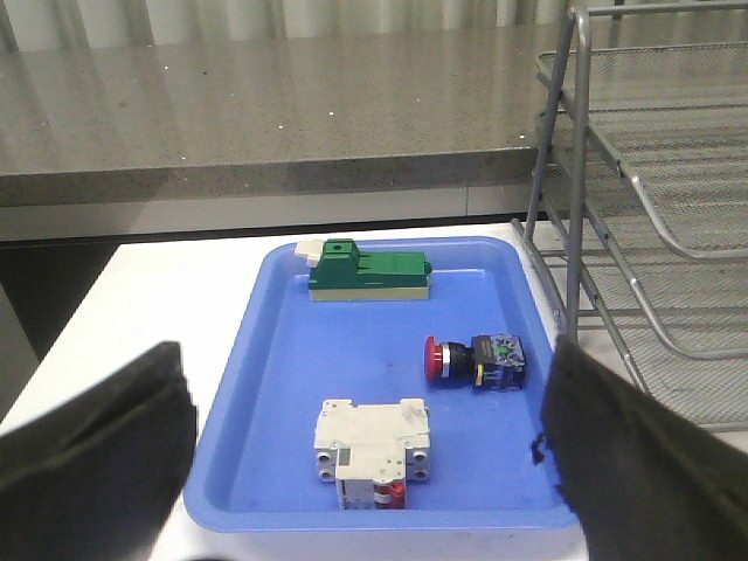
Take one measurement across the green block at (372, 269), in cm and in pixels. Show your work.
Actual size: about 11.4 cm
Endpoints: (312, 269), (430, 269)
Size in pixels = 430 - 312 = 118 px
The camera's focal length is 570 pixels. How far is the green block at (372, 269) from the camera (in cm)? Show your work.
Depth = focal length * actual size / size in pixels = 570 * 11.4 / 118 = 55.1 cm
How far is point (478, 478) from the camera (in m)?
0.390
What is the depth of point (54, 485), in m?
0.068
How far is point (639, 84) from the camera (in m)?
0.595
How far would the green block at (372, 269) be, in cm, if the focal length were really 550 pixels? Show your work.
Depth = focal length * actual size / size in pixels = 550 * 11.4 / 118 = 53.1 cm
